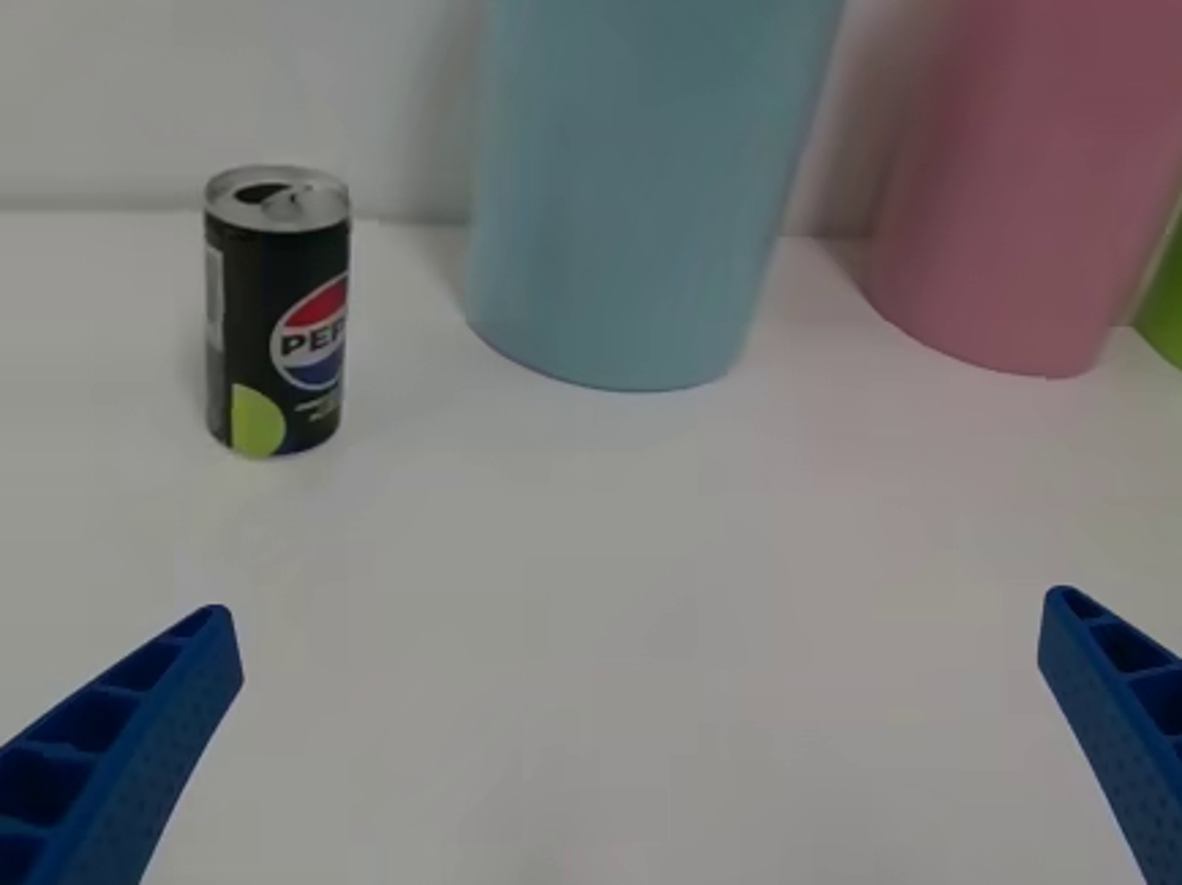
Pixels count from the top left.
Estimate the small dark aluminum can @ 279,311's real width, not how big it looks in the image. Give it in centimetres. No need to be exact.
5 centimetres

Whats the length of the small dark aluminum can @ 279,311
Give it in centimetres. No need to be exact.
11 centimetres

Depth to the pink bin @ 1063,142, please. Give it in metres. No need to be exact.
0.53 metres

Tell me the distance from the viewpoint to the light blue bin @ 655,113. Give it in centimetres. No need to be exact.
44 centimetres

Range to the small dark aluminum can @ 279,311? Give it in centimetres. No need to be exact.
38 centimetres

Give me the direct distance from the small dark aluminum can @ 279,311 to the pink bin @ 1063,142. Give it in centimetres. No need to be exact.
38 centimetres

